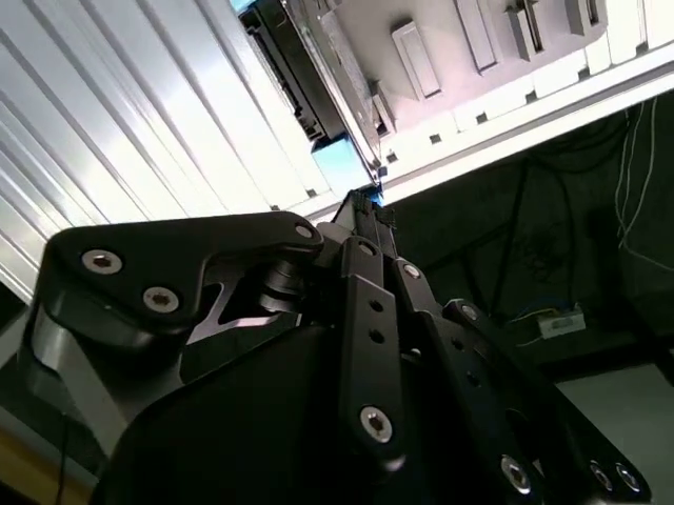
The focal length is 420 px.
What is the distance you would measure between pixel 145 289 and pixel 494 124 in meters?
0.34

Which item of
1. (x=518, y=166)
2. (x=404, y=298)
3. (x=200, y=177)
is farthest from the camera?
(x=518, y=166)

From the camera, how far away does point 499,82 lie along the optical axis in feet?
1.04

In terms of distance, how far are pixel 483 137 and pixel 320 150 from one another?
20.5cm

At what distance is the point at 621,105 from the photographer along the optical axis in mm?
326

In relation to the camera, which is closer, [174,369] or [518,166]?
[174,369]

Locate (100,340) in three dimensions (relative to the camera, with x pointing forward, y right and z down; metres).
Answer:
(0.069, -0.039, 0.015)

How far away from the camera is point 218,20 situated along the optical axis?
0.31 m

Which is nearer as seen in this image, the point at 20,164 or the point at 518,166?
the point at 20,164

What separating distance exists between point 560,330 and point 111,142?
1.54 m

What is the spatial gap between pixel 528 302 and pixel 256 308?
4.935ft

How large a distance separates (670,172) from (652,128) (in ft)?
0.51

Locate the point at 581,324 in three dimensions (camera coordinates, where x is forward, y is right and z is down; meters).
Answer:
(1.452, 0.866, 0.261)

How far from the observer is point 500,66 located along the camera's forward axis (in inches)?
12.10

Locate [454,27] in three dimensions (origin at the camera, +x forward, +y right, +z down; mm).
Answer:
(298, 86, -161)

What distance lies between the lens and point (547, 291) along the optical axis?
140.9cm

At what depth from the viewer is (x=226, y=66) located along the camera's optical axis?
0.33 m

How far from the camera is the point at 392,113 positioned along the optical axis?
1.089 feet

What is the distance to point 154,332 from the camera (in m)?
0.07

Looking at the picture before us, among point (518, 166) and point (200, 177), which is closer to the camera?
point (200, 177)

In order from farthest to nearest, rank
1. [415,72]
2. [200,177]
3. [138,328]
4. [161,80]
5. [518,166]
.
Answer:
[518,166] → [200,177] → [161,80] → [415,72] → [138,328]

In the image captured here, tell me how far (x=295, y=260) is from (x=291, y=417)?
0.05m

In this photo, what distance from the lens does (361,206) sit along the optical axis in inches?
6.16
